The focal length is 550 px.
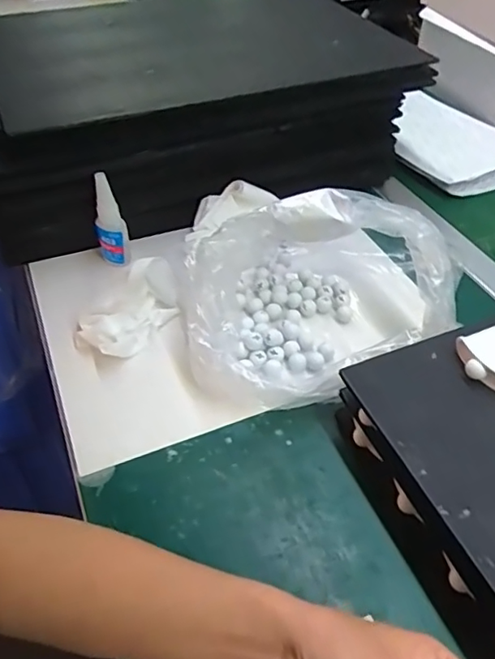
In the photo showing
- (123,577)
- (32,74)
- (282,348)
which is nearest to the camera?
(123,577)

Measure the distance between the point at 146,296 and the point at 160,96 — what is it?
0.673 feet

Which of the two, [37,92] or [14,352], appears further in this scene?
[14,352]

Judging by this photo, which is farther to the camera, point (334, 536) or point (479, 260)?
point (479, 260)

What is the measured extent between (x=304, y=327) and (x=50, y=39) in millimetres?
455

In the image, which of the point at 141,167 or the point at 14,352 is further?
the point at 14,352

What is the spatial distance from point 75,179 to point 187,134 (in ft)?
0.401

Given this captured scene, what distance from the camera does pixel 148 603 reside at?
1.026ft

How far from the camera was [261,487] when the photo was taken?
0.431 m

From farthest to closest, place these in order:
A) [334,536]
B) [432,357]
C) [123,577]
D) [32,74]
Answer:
[32,74]
[432,357]
[334,536]
[123,577]

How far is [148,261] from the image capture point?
52.8cm

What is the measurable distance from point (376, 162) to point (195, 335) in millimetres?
404

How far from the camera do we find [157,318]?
1.771ft

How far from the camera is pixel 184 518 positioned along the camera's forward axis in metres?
0.409

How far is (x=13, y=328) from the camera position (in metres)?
0.606

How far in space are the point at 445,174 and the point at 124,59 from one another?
426 mm

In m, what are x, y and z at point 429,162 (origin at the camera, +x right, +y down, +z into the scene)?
(0.248, -0.228, 0.746)

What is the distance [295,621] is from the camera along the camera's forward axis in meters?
0.293

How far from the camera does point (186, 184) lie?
60.7 cm

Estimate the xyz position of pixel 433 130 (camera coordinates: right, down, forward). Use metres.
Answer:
(0.272, -0.292, 0.799)

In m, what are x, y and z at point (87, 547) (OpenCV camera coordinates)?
(-0.098, 0.134, 0.340)

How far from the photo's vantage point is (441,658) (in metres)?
0.291

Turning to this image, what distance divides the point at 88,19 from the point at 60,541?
24.74 inches
